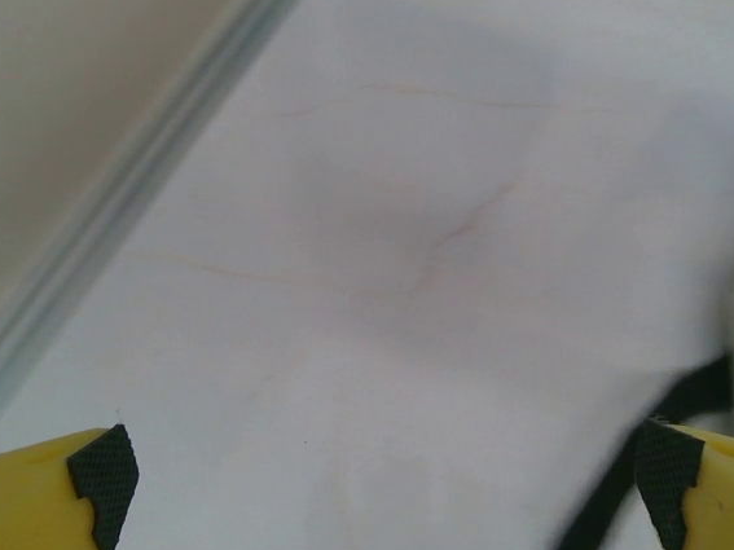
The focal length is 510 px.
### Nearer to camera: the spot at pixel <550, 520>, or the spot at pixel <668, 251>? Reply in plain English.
Going with the spot at pixel <550, 520>.

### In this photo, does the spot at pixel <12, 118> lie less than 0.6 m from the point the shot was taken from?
yes

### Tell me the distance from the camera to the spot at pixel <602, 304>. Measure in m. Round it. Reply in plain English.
Around 0.29 m.

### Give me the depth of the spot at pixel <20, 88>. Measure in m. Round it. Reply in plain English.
Depth: 0.30 m.

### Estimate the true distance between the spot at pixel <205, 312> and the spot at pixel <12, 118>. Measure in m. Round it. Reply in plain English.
About 0.16 m.

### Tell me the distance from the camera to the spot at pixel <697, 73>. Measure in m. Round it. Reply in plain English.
Estimated at 0.34 m.

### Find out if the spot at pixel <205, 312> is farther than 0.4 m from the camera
no

